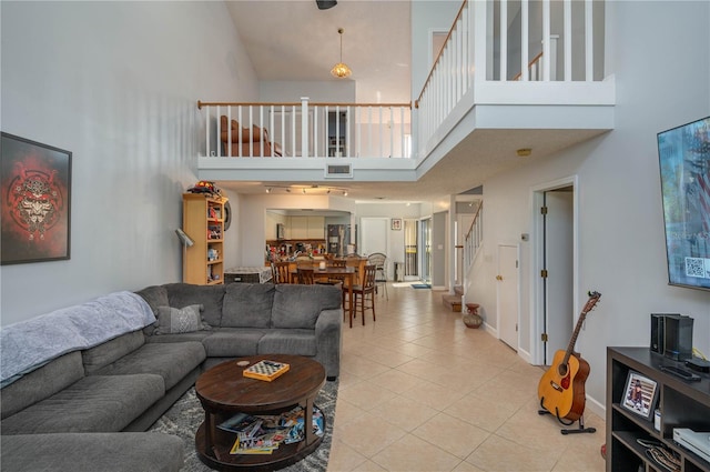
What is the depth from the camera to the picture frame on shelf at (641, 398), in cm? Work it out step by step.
Opposite edges: (645, 376), (635, 414)
Physical span across the line of sight: about 20.7 cm
Apparent span = sqrt((645 - 635)^2 + (414 - 376)^2) = 39 px
Focal length: about 340 px
Distance = focal length * physical span / apparent span = 340 * 20.7 / 39 = 180.5 cm
